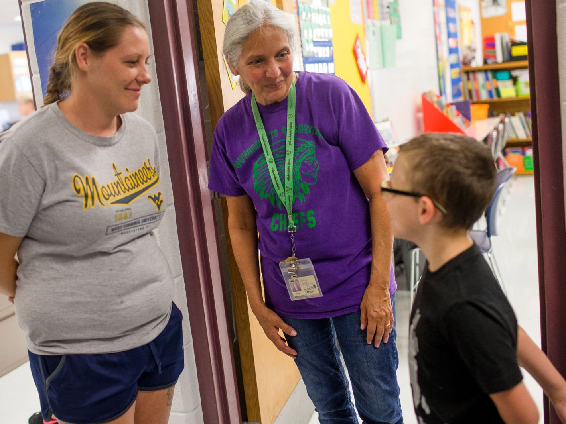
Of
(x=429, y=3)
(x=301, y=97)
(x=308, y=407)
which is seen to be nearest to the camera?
(x=301, y=97)

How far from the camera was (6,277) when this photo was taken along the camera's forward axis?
4.06 feet

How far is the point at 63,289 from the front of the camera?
1.21 m

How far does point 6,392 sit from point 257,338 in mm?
2067

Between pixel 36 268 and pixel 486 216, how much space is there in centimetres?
262

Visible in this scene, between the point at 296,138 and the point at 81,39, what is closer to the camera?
the point at 81,39

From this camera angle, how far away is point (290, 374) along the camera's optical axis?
2421 millimetres

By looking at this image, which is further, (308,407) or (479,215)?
(308,407)

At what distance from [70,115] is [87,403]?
64 cm

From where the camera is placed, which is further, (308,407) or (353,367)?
(308,407)

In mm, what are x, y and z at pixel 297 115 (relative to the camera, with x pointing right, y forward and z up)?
(37, 1461, 251)

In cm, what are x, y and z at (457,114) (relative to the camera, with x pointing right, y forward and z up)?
(175, 565, 97)

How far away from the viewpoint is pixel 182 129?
1.72 meters

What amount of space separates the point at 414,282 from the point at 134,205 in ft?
8.95

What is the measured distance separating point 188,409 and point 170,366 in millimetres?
467

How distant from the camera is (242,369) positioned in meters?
2.05

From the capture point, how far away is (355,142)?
1.42 m

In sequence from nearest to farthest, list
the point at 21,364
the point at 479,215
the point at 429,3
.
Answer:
the point at 479,215 < the point at 21,364 < the point at 429,3

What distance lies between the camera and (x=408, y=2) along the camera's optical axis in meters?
5.09

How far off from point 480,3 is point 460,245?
9008 millimetres

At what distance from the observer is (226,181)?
62.3 inches

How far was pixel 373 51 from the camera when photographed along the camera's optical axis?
4148 millimetres

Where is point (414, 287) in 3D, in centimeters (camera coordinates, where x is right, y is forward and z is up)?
(84, 360, -48)
